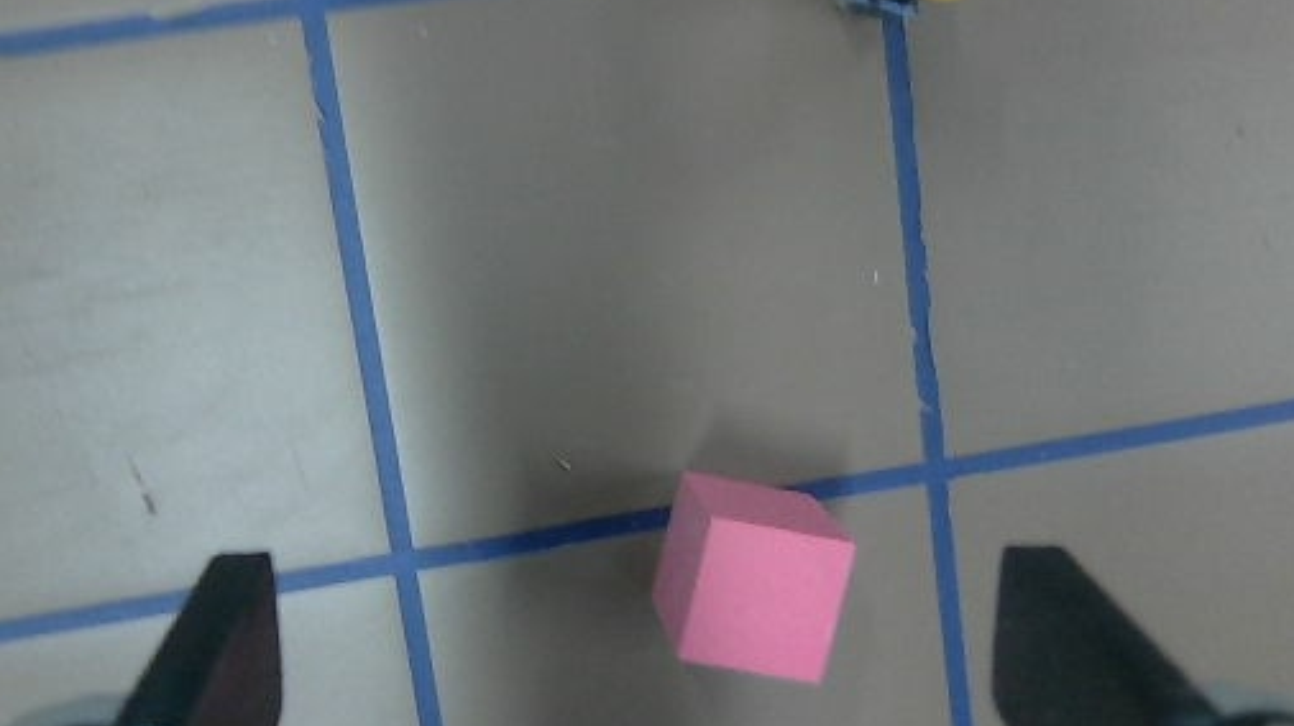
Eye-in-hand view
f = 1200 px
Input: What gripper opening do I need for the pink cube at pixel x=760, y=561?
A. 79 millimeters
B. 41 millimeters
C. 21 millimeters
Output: A
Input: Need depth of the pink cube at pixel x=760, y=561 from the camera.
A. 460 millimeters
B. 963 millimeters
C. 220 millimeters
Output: A
